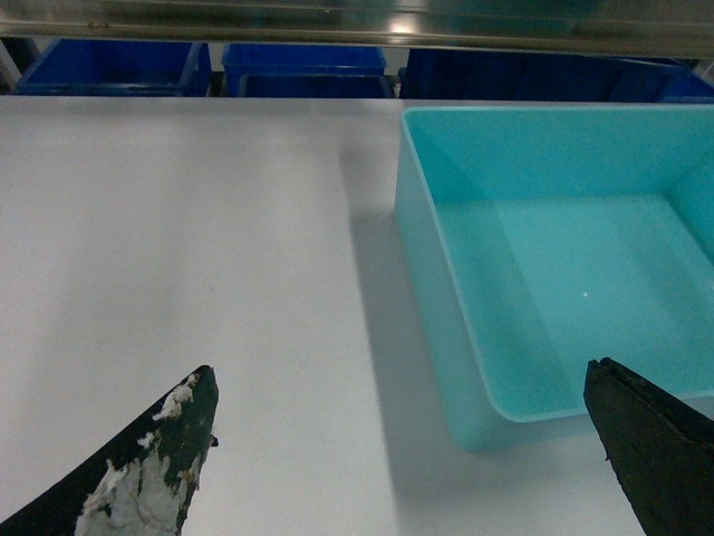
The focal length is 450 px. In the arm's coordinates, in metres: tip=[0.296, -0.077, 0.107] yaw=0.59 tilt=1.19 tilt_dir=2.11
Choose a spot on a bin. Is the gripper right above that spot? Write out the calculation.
Bin: pixel (558, 269)
Where the gripper would land: (352, 528)
Offset right in the image ≈ 0.180 m
Offset up in the image ≈ 0.197 m
Image right, in the arm's axes = (cos(yaw), sin(yaw)) = (cos(0.59), sin(0.59)) = (0.831, 0.556)
Image up, in the arm's axes = (-sin(yaw), cos(yaw)) = (-0.556, 0.831)
Move = offset right * image right + offset up * image up = 0.180 * (0.831, 0.556) + 0.197 * (-0.556, 0.831) = (0.040, 0.264) m
Goal = tip + move = (0.296, -0.077) + (0.040, 0.264) = (0.336, 0.187) m
Length of the move = sqrt(0.040^2 + 0.264^2) = 0.267 m
Lined up (within 0.02 m)? 0.267 >= 0.02, so no
